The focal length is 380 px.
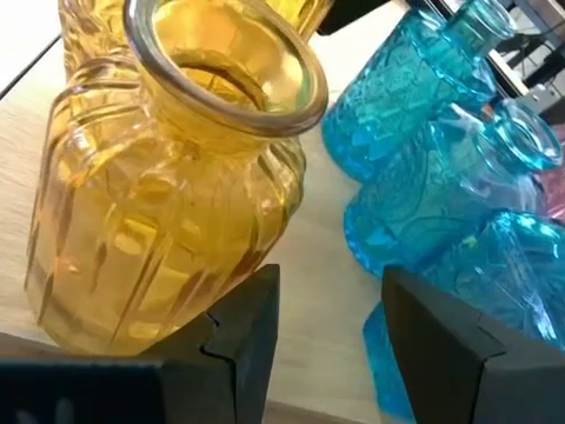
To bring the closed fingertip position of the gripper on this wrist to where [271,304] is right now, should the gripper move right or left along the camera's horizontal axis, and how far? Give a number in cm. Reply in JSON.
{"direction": "left", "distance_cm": 1.8}

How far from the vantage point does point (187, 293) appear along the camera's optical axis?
0.102 m

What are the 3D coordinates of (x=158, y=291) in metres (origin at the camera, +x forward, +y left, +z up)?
(0.099, 0.032, -0.020)

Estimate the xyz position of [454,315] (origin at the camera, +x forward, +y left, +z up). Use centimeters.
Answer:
(7.1, -3.3, -2.0)

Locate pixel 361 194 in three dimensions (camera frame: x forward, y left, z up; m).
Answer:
(0.200, -0.042, 0.009)

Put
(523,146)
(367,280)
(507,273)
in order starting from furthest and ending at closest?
(367,280) > (523,146) > (507,273)

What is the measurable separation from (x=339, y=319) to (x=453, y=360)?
0.119 m

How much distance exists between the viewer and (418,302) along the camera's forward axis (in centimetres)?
7.9

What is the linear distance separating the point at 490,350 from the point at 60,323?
0.117m

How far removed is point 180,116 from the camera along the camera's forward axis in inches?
2.91

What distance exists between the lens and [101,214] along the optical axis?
86 millimetres

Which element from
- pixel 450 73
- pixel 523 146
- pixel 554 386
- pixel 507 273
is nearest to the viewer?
pixel 554 386

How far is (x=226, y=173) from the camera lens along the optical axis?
87 millimetres

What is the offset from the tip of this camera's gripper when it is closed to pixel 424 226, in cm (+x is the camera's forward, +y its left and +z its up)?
(5.1, -4.5, 1.4)

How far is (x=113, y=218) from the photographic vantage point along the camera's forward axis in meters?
0.086

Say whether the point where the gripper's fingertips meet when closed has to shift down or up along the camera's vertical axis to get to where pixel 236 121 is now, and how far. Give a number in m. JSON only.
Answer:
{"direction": "up", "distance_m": 0.037}

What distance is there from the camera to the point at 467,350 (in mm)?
61

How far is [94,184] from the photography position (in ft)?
0.272

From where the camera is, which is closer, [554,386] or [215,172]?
[554,386]

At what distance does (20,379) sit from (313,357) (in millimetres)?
145

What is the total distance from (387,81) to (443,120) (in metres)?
0.047

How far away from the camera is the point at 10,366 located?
3.5 centimetres

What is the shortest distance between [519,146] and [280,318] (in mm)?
119

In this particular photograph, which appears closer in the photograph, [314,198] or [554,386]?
[554,386]

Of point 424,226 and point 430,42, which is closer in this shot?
point 424,226

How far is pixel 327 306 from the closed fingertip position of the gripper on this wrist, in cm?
7.9

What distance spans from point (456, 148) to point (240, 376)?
0.420 ft
